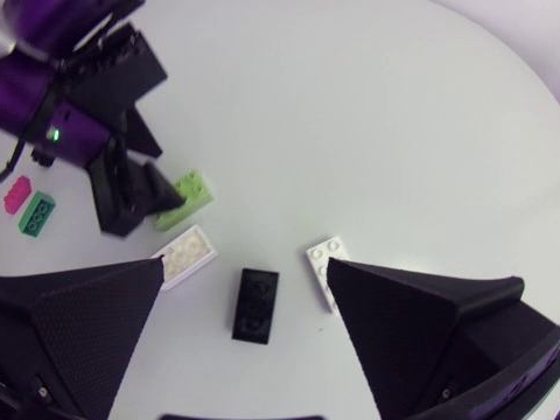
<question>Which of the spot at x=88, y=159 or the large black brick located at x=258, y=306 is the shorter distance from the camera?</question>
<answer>The spot at x=88, y=159.</answer>
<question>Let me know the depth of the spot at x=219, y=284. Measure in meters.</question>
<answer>0.238 meters.</answer>
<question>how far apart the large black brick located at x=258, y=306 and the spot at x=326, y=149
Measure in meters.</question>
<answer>0.168 meters.</answer>
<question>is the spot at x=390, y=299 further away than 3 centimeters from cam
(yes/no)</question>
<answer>Yes.</answer>
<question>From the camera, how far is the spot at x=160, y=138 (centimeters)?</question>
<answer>28.7 centimeters.</answer>
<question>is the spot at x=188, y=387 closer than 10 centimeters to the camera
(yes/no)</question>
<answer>No.</answer>
